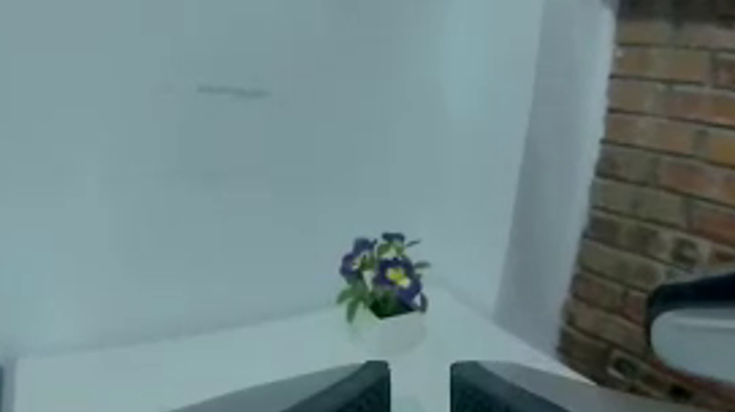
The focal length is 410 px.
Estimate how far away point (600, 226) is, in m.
0.688
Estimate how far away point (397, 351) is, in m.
0.487
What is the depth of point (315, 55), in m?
0.513
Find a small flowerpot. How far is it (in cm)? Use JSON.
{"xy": [381, 337], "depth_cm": 46.4}
